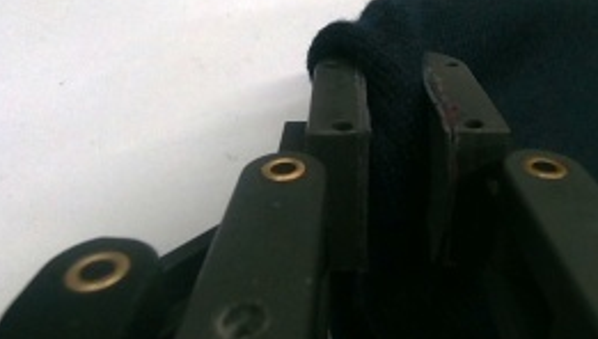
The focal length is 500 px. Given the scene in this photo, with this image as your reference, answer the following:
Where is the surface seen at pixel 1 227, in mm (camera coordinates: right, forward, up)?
(-65, 119, -12)

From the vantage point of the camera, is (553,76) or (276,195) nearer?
(276,195)

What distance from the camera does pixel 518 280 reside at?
71 mm

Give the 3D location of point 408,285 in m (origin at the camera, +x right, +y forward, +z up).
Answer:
(0.021, 0.096, -0.022)

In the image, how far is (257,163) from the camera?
0.260 ft

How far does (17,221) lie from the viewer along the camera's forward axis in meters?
0.120

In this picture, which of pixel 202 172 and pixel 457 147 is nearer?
pixel 457 147

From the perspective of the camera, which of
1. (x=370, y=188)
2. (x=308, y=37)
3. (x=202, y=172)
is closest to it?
(x=370, y=188)

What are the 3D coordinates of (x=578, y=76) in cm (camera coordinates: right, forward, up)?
(9.0, 14.9, 3.0)

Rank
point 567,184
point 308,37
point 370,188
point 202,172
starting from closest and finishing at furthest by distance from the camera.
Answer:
point 567,184, point 370,188, point 202,172, point 308,37

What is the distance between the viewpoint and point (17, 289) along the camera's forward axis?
11.2 cm

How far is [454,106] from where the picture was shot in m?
0.088

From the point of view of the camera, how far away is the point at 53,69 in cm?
14.6

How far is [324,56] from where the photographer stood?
0.364 ft

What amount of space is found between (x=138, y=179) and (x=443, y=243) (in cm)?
7.7

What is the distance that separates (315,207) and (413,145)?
3.6 cm

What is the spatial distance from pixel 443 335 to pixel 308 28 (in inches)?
4.25

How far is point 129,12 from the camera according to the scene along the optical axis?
0.161m

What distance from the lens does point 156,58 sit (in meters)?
0.151

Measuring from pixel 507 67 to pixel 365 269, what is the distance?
9.4 cm

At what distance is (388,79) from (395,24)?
0.017 meters

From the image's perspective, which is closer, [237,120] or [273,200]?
[273,200]

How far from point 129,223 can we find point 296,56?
2.76 inches
